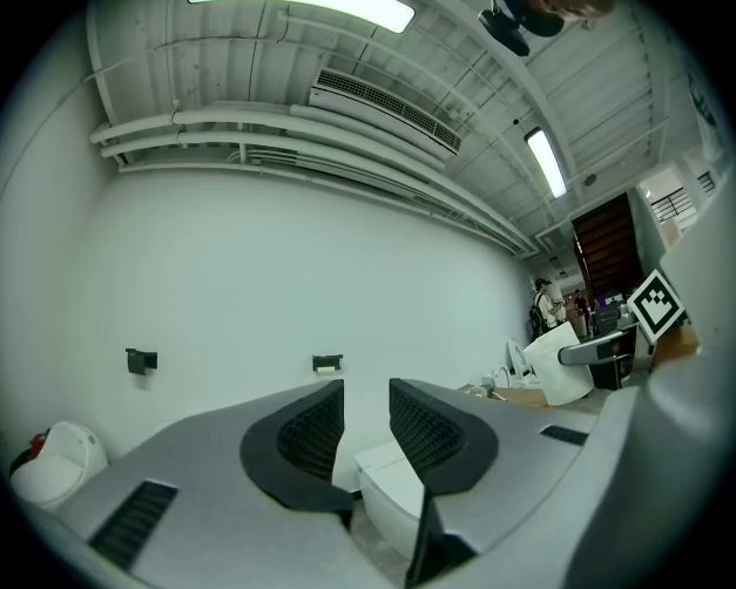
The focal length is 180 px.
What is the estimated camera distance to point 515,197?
2.152 metres

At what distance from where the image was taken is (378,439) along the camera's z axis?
1.107 meters

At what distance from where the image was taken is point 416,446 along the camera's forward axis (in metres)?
0.085

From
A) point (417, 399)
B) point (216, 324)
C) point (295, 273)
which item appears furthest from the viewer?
point (295, 273)

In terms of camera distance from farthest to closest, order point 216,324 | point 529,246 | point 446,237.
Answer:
point 529,246, point 446,237, point 216,324

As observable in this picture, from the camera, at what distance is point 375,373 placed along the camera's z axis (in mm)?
1246

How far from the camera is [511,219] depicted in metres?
2.676

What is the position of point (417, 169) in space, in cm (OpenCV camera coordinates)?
(45.0, -114.8, 139.4)

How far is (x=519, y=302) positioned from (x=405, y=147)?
131.26 inches

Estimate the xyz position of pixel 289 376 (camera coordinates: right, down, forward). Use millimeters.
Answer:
(-495, 515, 1005)

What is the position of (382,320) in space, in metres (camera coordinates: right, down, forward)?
(0.111, 0.210, 1.386)

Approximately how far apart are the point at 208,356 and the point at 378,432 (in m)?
1.270

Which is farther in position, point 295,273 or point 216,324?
point 295,273

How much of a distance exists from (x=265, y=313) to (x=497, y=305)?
2.874 meters

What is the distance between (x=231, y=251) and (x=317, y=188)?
0.942 metres

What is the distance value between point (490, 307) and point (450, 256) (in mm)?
970

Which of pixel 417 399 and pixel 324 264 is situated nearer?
pixel 417 399

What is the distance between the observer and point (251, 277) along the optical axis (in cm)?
106.2

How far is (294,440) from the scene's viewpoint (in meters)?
0.062

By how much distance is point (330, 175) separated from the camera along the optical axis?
5.042 feet

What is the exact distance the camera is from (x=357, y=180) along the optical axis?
1.594 meters

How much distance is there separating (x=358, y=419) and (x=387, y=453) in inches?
12.03

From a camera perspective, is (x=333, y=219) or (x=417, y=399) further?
(x=333, y=219)
